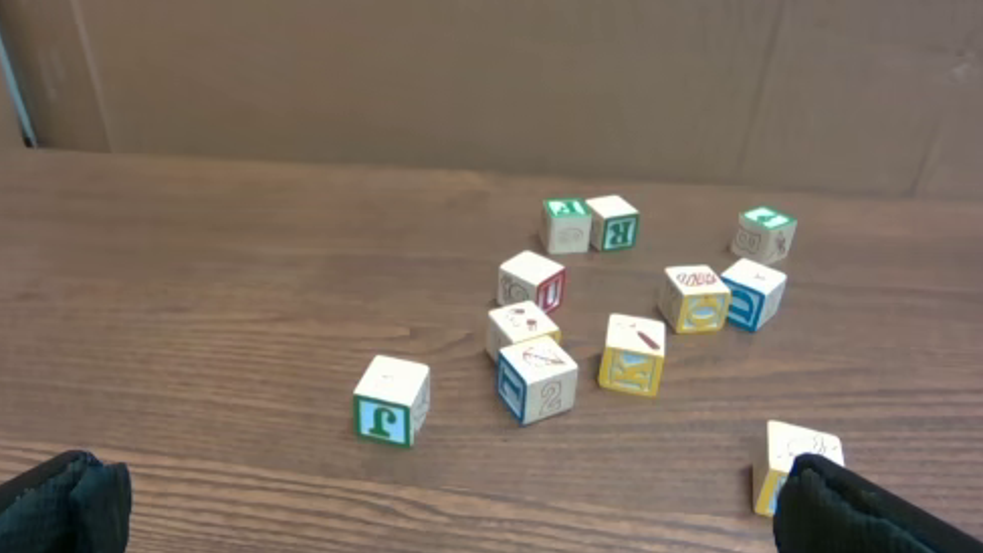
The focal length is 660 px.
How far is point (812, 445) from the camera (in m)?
0.28
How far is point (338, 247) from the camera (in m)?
0.50
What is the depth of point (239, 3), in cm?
61.8
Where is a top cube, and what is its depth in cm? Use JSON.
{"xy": [763, 237], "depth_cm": 45.9}
